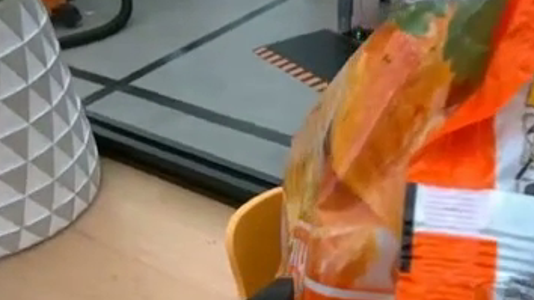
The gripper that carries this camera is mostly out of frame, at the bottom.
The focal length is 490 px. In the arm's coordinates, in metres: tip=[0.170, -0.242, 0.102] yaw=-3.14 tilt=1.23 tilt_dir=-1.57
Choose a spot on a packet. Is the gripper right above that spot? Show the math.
Packet: pixel (426, 150)
Going straight down, the gripper lands at: (377, 296)
Gap right in the image ≈ 0.004 m
Gap up in the image ≈ -0.007 m (as if seen from straight overhead; perspective puts the point's pixel above the landing spot)
Image right, in the arm's axes = (cos(yaw), sin(yaw)) = (cos(-3.14), sin(-3.14)) = (-1.000, -0.002)
Image up, in the arm's axes = (-sin(yaw), cos(yaw)) = (0.002, -1.000)
Move = gap right * image right + gap up * image up = 0.004 * (-1.000, -0.002) + (-0.007) * (0.002, -1.000) = (-0.004, 0.007) m
Goal = tip + move = (0.170, -0.242) + (-0.004, 0.007) = (0.166, -0.235) m
Distance to move = sqrt((-0.004)^2 + 0.007^2) = 0.008 m
Lined up (within 0.02 m)? 0.008 < 0.02, so yes
